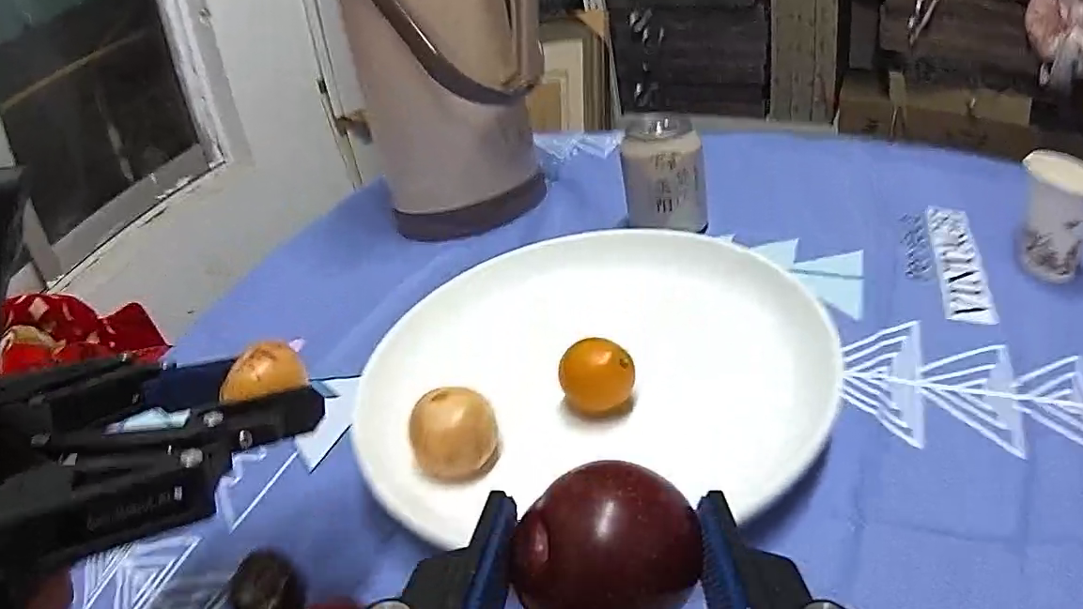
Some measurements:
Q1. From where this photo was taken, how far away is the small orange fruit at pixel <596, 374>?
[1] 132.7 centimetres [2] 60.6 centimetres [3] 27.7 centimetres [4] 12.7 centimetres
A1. [3]

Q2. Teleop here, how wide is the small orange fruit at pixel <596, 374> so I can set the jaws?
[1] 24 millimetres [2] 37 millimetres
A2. [2]

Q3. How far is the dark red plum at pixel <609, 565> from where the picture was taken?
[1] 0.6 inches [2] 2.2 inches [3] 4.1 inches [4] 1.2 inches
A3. [3]

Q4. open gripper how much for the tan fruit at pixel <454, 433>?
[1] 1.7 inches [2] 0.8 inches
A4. [1]

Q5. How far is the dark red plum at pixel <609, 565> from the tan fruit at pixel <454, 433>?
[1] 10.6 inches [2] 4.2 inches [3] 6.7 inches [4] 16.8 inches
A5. [3]

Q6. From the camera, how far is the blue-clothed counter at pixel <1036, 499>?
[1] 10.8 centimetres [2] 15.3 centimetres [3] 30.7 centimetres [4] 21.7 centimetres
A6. [4]

